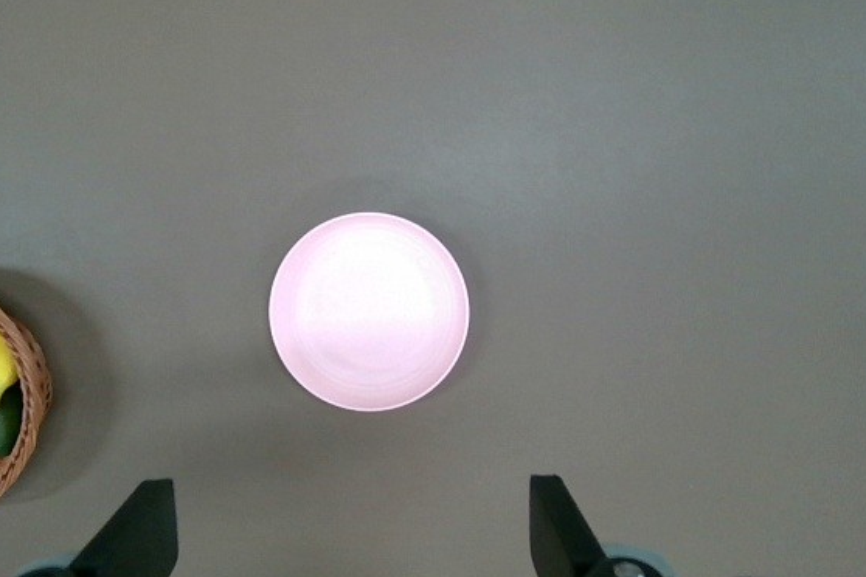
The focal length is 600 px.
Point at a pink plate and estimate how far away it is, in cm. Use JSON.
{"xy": [370, 298], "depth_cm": 60.8}
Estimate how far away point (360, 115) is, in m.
0.603
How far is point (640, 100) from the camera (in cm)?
59.4
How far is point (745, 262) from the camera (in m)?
0.600
